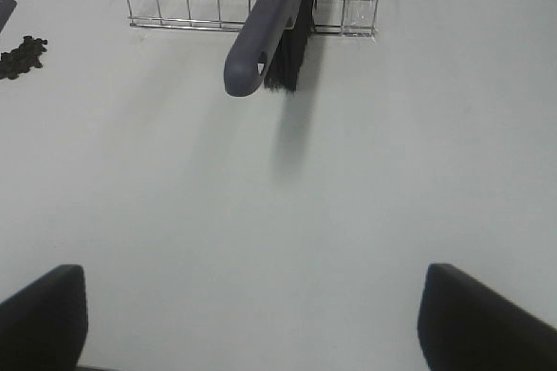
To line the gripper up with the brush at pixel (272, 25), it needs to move 2.1 cm right.
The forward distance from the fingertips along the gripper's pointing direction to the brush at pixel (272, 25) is 28.5 cm.
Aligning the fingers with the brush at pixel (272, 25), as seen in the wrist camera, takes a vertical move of 4.9 cm up.
